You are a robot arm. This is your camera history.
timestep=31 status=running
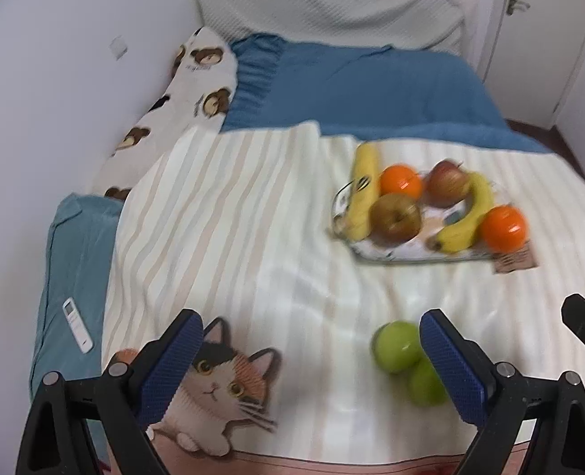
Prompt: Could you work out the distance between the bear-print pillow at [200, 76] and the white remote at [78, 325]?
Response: about 38.1 in

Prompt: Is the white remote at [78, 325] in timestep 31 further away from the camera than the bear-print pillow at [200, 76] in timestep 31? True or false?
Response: false

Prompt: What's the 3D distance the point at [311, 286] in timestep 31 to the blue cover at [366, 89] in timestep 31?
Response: about 37.3 in

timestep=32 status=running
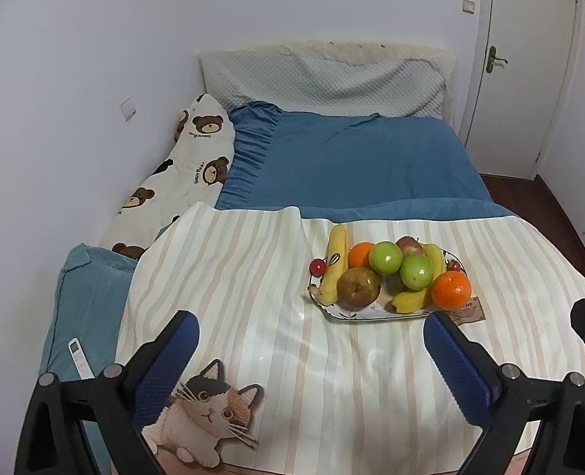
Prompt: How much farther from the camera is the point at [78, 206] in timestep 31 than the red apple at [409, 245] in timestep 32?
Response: 7.0 in

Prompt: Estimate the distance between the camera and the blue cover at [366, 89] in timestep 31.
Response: about 37.2 in

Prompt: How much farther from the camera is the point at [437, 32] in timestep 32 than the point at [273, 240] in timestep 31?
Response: 27.8 in

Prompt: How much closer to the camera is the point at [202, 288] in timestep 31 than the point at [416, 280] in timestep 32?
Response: 2.7 in

